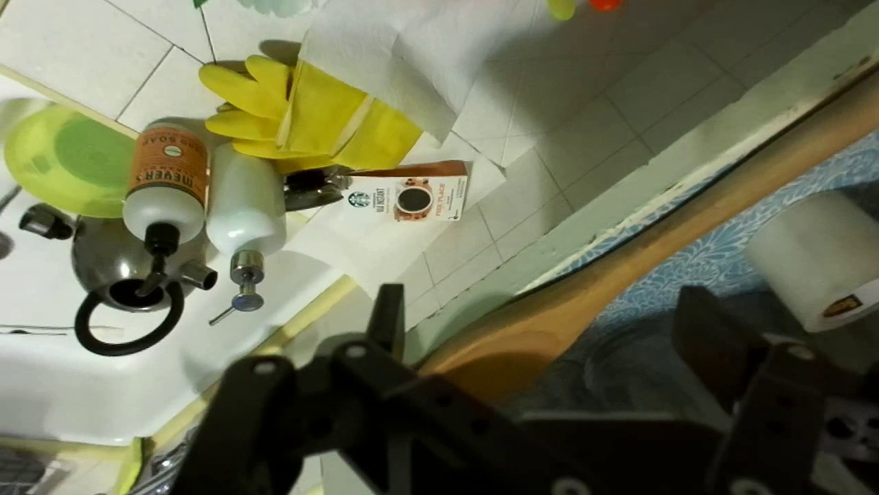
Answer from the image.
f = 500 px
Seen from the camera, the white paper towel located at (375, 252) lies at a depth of 743 mm.
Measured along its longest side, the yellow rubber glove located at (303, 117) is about 221 mm.
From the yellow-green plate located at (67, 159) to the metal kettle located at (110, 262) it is 159 mm.
